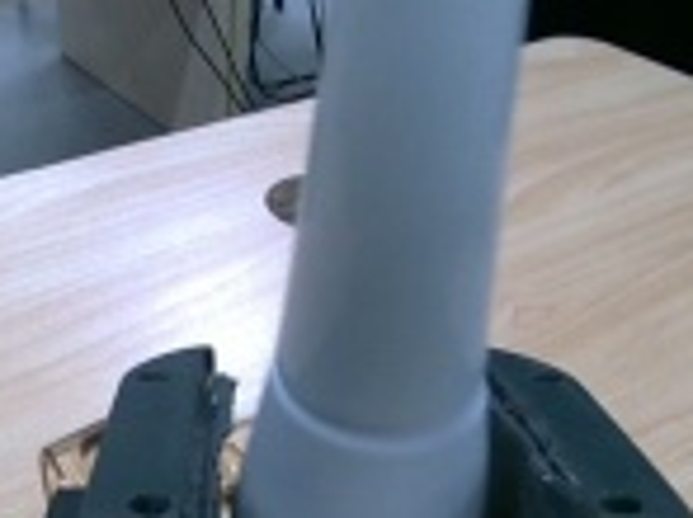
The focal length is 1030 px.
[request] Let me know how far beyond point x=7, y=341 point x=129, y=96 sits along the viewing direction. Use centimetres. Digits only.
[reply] 152.0
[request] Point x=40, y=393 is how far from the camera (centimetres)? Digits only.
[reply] 29.8
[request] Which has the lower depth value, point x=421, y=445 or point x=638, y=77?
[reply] point x=421, y=445
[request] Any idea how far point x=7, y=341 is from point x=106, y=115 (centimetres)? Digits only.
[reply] 151.1
